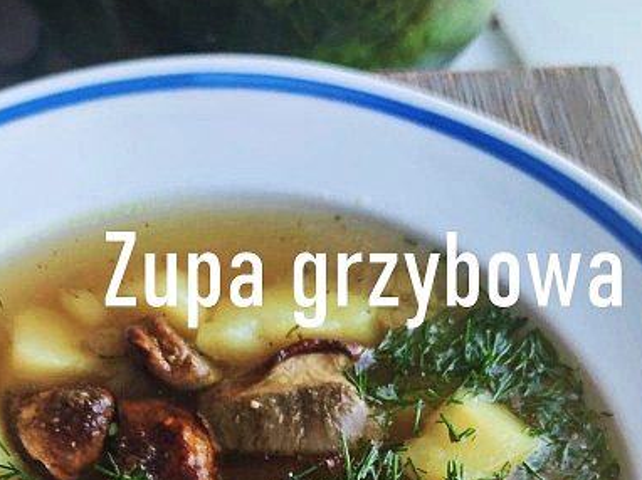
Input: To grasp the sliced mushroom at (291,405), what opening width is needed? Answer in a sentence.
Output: I'd say 2.2 cm.
